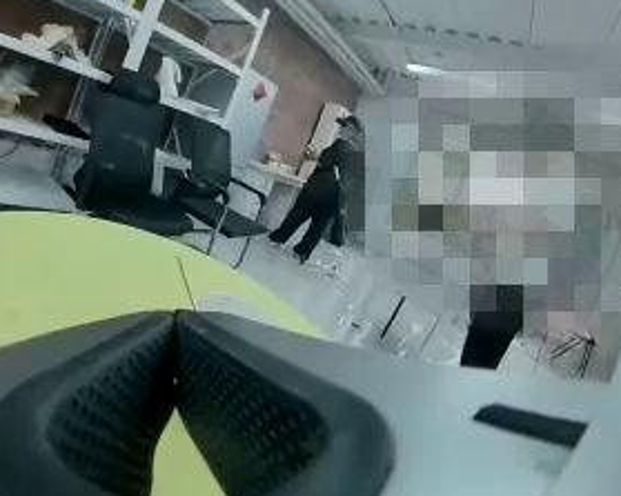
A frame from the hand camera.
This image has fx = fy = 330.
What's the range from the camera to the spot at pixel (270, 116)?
4.56 metres.
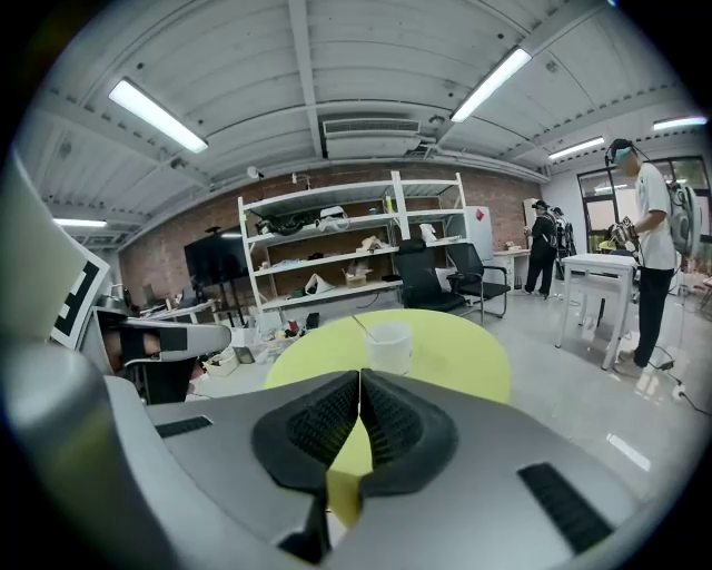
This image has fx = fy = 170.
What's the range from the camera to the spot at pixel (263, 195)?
2.52 metres.
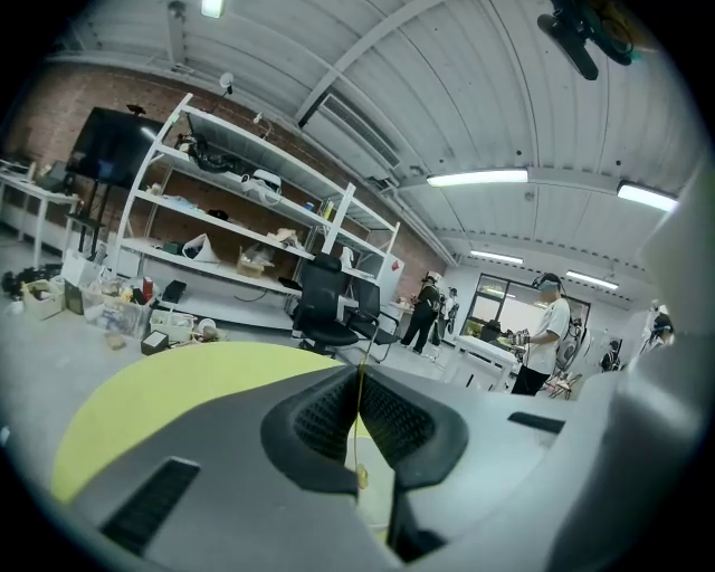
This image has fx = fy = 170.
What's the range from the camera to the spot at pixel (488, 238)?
3.58 metres.
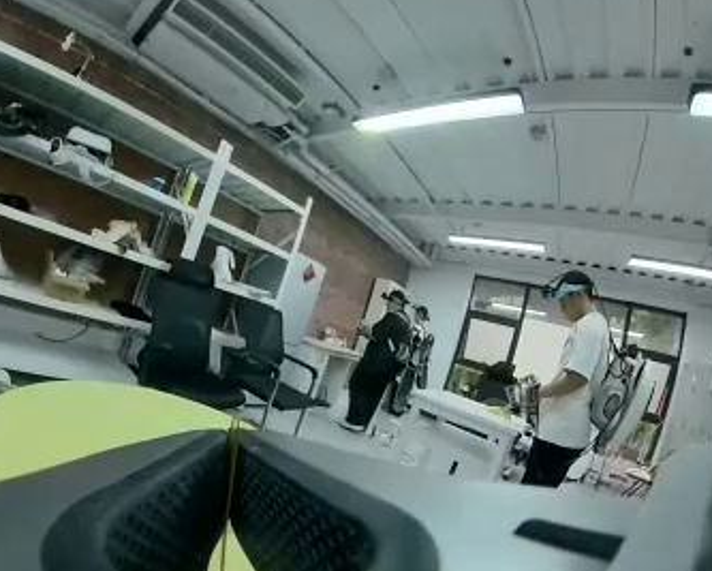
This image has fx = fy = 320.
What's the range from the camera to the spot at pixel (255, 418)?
2.95 metres.
